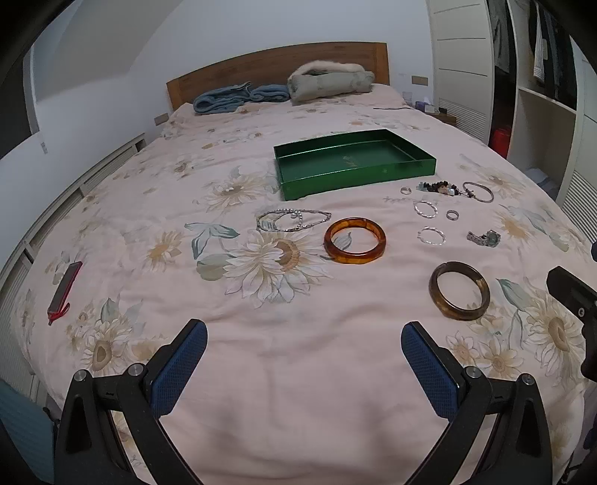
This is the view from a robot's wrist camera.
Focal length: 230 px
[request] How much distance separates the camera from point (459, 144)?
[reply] approximately 51.6 centimeters
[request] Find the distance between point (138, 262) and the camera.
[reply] approximately 30.1 centimeters
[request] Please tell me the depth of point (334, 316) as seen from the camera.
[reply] approximately 20.7 centimeters
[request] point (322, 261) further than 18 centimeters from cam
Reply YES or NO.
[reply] YES
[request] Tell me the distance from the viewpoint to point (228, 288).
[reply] approximately 24.4 centimeters
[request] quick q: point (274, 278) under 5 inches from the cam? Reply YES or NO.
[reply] NO
